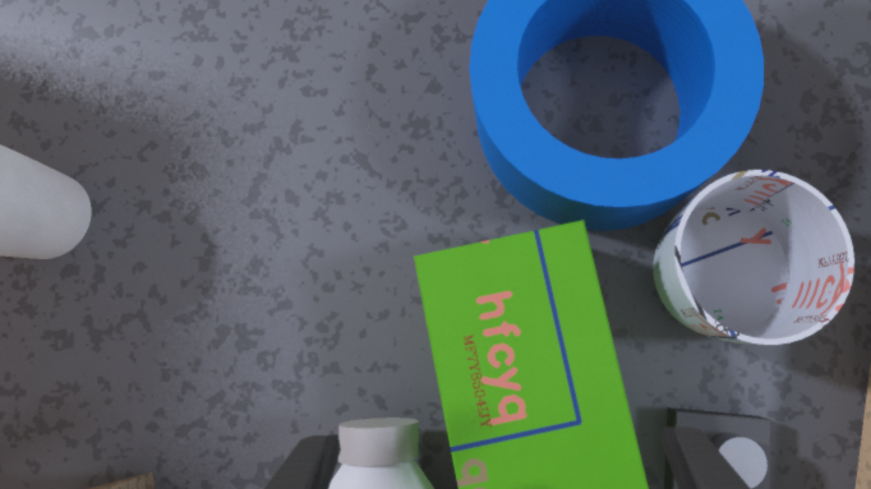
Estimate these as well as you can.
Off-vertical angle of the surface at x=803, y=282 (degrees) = 5 degrees
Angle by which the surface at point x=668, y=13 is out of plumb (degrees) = 0 degrees
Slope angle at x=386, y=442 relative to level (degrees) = 22 degrees
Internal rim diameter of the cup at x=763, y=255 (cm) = 6.1 centimeters
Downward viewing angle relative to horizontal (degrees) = 78 degrees
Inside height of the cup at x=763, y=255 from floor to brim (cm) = 4.3 centimeters
